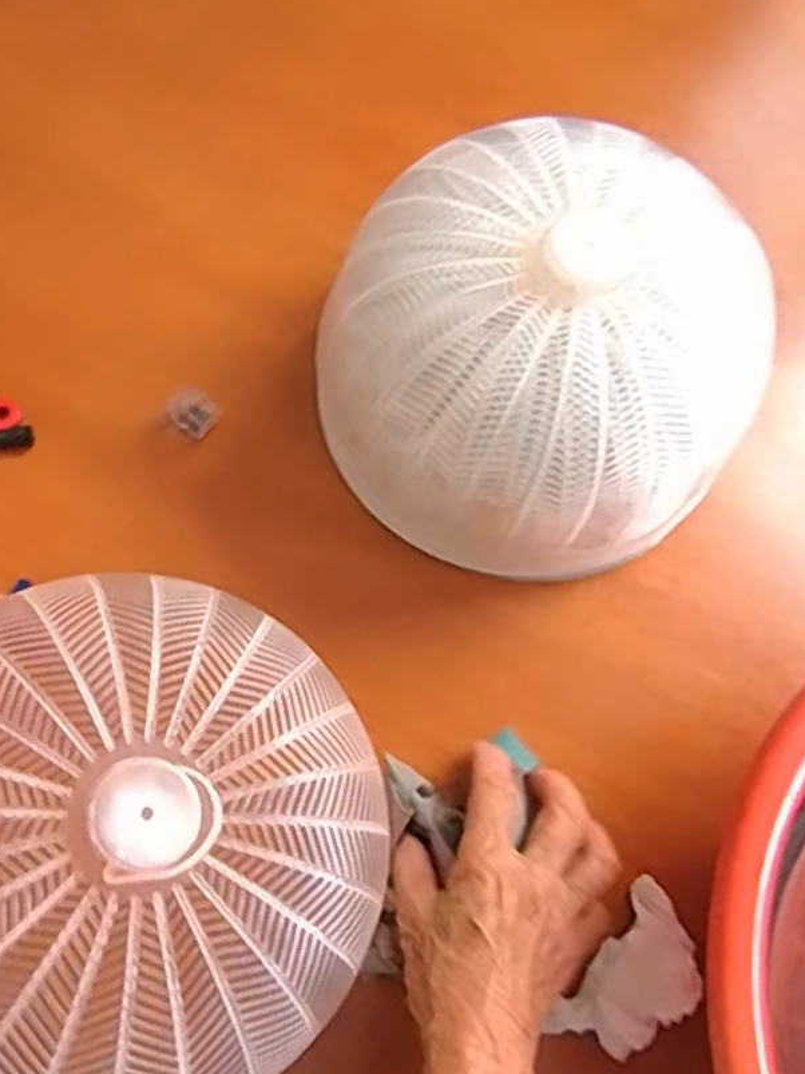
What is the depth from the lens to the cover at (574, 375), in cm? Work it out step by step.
Edges: (544, 117), (544, 580)
True size across the view ~ 24.8 cm
Size in the image = 580 - 117 = 463 px
Focal length ~ 910 px
Depth = focal length * true size / size in the image = 910 * 24.8 / 463 = 48.7 cm
